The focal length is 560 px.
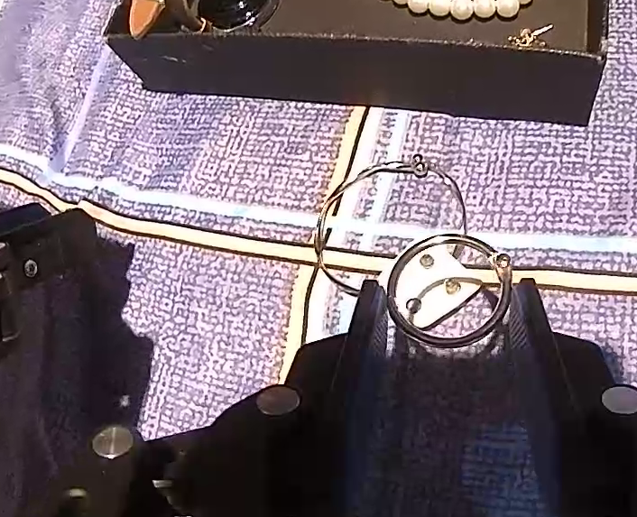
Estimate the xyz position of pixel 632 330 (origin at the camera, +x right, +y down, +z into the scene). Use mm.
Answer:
(95, 26, 152)

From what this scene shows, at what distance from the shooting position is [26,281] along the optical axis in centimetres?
15.8

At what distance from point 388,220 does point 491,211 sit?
3.6 centimetres

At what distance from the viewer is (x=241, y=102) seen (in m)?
0.229

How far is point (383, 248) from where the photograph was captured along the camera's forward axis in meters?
0.190

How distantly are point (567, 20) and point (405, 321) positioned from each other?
0.446 feet

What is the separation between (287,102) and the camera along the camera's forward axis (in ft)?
0.731

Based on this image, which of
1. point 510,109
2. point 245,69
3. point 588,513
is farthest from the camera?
point 245,69

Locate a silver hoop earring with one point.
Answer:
(447, 291)

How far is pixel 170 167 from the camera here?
0.750ft

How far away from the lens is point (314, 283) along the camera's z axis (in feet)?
0.635

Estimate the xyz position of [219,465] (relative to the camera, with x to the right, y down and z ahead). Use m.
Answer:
(-0.015, 0.030, 0.076)

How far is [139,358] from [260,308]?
54mm

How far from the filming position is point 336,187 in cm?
20.4

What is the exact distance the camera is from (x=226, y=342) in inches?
7.71

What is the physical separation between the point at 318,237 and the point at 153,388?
0.085 meters

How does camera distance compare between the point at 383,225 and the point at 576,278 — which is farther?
the point at 383,225

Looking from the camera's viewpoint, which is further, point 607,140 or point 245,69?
point 245,69
